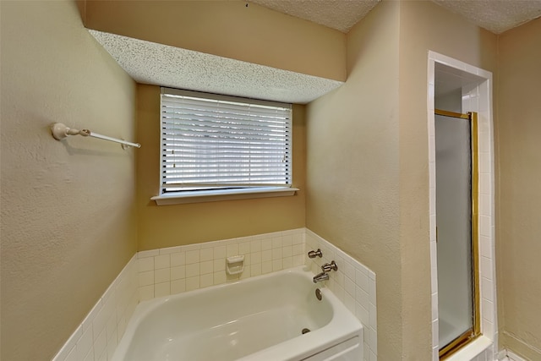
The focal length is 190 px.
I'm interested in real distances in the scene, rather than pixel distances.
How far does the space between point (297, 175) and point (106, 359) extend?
68.8 inches

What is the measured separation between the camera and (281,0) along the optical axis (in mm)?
1059

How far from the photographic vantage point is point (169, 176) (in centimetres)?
154

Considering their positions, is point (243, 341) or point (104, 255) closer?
point (104, 255)

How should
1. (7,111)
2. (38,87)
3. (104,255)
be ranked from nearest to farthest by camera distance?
(7,111), (38,87), (104,255)

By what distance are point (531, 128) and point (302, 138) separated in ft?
4.88

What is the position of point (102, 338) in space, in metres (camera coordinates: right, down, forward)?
(-0.83, 0.79, 0.95)

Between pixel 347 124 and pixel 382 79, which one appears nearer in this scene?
pixel 382 79

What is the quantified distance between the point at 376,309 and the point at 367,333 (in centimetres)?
20

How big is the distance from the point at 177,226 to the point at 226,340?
972mm

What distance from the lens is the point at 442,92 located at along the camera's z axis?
148 cm

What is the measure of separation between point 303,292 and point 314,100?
5.75 feet

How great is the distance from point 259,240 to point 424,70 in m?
1.64

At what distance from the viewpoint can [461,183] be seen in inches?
53.7

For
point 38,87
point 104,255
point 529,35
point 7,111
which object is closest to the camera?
point 7,111

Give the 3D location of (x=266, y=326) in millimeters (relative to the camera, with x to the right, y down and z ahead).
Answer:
(-32, 1234, 1610)

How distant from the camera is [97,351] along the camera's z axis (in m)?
0.90

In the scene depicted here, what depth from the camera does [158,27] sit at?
3.09ft

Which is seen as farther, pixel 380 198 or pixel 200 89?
pixel 200 89

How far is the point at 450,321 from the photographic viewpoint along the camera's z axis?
1347 millimetres

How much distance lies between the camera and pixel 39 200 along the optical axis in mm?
612

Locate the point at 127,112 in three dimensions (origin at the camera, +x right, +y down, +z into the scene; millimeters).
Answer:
(-936, -447, 1246)

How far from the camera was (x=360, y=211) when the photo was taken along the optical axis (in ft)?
4.00
